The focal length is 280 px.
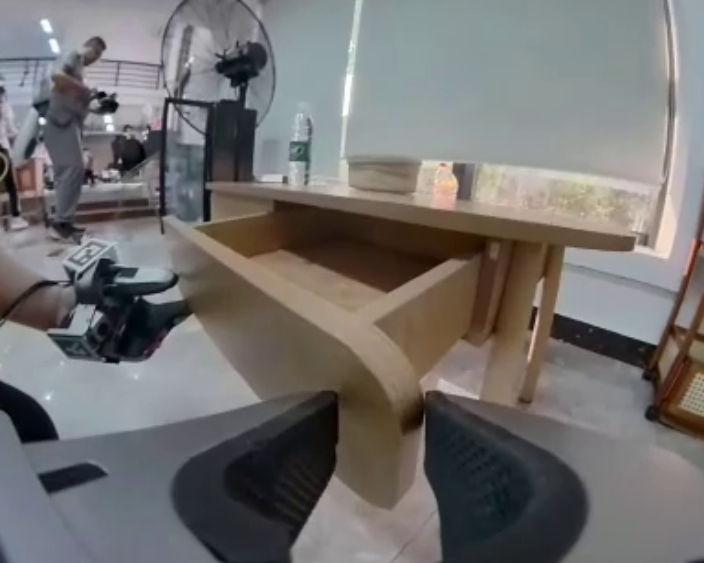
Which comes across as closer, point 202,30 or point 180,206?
point 180,206

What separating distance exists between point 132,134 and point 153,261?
13.618 ft

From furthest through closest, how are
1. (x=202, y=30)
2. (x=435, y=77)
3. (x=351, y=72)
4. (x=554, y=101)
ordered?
(x=202, y=30), (x=351, y=72), (x=435, y=77), (x=554, y=101)

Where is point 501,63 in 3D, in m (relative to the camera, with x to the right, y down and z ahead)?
(0.718, -1.066, 0.997)

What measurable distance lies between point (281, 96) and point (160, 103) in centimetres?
369.6

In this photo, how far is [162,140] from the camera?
6.254 ft

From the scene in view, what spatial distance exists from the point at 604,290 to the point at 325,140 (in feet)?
6.76

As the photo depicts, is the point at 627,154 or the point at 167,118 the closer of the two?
the point at 627,154

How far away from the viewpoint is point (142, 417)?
0.63 metres

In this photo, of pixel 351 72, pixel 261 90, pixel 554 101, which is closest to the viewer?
pixel 554 101

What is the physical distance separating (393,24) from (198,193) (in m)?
2.26

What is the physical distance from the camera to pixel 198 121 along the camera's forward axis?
2057mm

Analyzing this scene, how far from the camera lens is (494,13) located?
927 millimetres

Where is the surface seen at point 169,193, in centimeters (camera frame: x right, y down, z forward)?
(-164.9, -74.8, 220.2)

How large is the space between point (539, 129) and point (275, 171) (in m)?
2.40

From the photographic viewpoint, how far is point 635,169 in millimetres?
730

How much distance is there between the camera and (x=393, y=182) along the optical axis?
2.339ft

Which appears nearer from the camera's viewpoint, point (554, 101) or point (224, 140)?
point (554, 101)

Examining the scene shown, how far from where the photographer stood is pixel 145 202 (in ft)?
10.65

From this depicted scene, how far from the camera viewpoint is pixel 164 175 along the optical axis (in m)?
2.01

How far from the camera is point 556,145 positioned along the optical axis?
94.4 cm

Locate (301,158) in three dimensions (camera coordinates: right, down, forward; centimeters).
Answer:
(-14.8, -34.4, 73.6)

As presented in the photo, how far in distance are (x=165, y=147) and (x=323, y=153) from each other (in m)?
1.33
